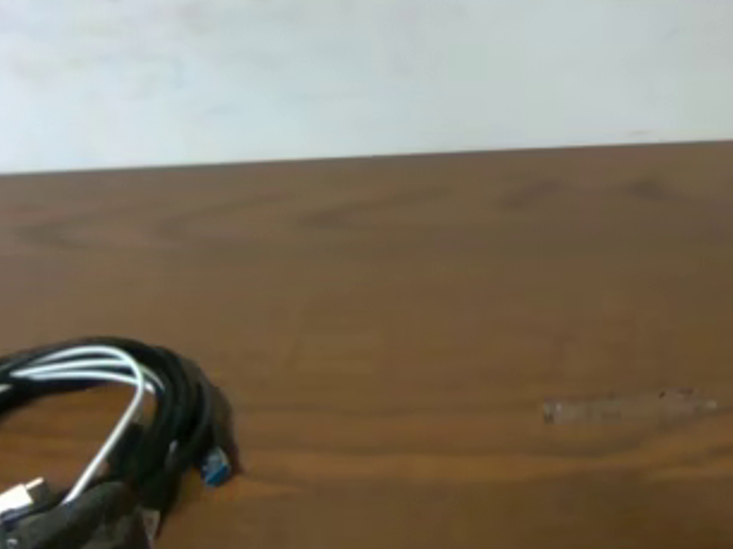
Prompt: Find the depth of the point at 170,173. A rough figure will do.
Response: About 65 cm.

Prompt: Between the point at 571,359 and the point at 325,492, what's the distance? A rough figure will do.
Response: About 13 cm.

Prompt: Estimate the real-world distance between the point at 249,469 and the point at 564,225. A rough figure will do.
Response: About 25 cm.

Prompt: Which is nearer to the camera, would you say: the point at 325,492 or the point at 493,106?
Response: The point at 325,492.

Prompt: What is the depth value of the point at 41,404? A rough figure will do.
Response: About 41 cm.

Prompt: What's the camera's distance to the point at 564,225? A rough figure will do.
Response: About 49 cm.

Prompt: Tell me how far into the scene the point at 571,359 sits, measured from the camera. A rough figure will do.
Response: About 38 cm.

